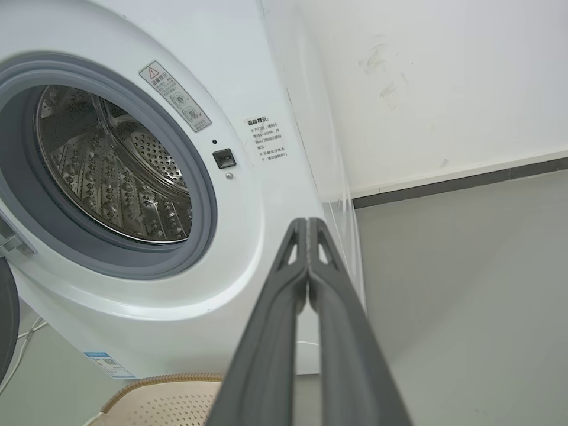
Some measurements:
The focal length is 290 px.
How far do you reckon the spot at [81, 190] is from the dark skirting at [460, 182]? The distance of the spot at [81, 190] from the dark skirting at [460, 182] is about 1029 mm.
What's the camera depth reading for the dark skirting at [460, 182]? The dark skirting at [460, 182] has a depth from the camera of 909 mm.
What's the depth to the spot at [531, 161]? Measured from the camera, the spot at [531, 161] is 814 mm away.
